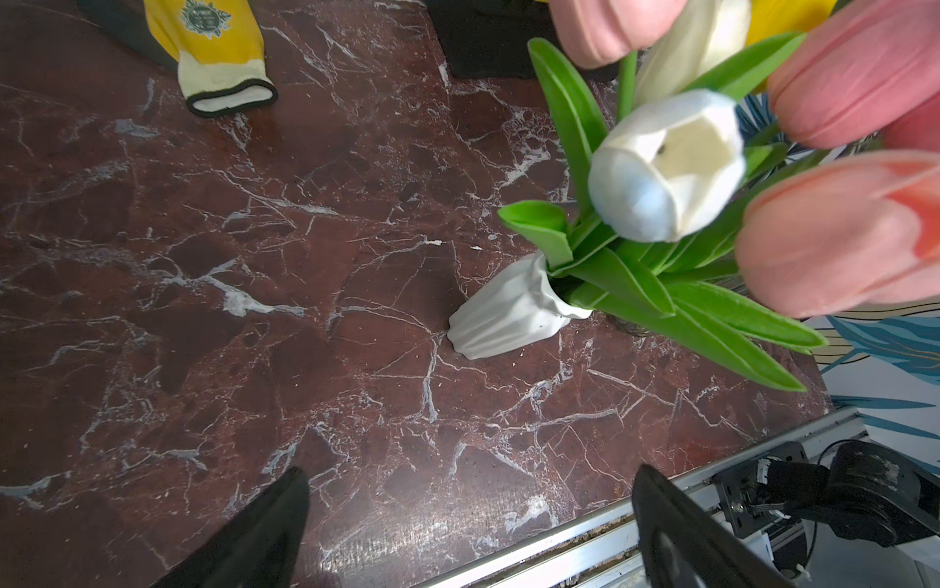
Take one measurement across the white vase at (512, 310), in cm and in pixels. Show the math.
Physical size ≈ 5.4 cm
Endpoints: (495, 277), (529, 343)
Size in pixels = √((529 - 495)² + (343 - 277)²) = 74 px
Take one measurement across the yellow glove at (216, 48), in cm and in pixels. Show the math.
Physical size ≈ 8.8 cm
Endpoints: (176, 59), (261, 37)
Size in pixels = √((261 - 176)² + (59 - 37)²) = 88 px
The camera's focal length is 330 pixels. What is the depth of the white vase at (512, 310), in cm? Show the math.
Depth = focal length · physical size / size in pixels = 330 · 5.4 / 74 = 24.1 cm
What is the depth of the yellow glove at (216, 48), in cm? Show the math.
Depth = focal length · physical size / size in pixels = 330 · 8.8 / 88 = 33.0 cm
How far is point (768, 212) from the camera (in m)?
0.091
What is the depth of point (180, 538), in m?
0.244
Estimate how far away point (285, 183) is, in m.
0.341
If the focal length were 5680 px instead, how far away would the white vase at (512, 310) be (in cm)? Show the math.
Depth = focal length · physical size / size in pixels = 5680 · 5.4 / 74 = 414.5 cm
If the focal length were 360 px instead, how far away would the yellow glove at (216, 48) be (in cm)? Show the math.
Depth = focal length · physical size / size in pixels = 360 · 8.8 / 88 = 36.0 cm
